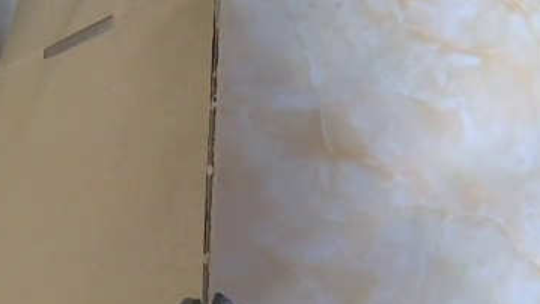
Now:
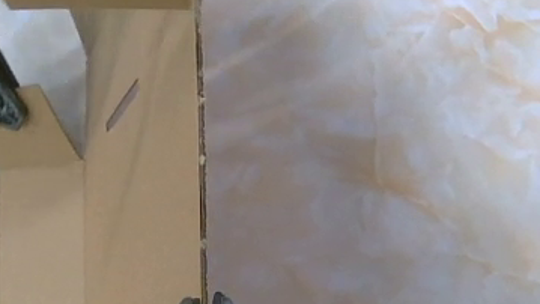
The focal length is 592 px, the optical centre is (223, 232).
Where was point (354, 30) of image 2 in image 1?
[277, 7]
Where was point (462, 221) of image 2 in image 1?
[412, 174]
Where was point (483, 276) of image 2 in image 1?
[440, 220]
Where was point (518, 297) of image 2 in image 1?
[473, 233]
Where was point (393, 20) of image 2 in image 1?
out of view
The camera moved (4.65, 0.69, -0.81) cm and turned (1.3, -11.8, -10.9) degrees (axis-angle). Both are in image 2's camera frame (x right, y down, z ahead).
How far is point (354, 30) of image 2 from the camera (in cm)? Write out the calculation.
Match in image 1: (277, 7)
Lens distortion: small
With the camera's turn undone = (277, 7) rotated by (-1.3, 11.8, 10.9) degrees = (445, 38)
Disparity in x = 445 - 354 = 91 px
Pixels from centre = 445 - 223 = 222 px
Depth = (focal length * move right - pixels from centre * move ahead) / disparity = (592 * 4.65 - 222 * (-0.81)) / 91 = (2752.8 - (-179.82)) / 91 = 2932.62 / 91 = 32.2 cm
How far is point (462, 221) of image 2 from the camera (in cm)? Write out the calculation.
Match in image 1: (412, 174)
Lens distortion: small
With the camera's turn undone = (412, 174) rotated by (-1.3, 11.8, 10.9) degrees = (564, 235)
Disparity in x = 564 - 462 = 102 px
Pixels from centre = 564 - 223 = 341 px
Depth = (focal length * move right - pixels from centre * move ahead) / disparity = (592 * 4.65 - 341 * (-0.81)) / 102 = (2752.8 - (-276.21)) / 102 = 3029.01 / 102 = 29.7 cm
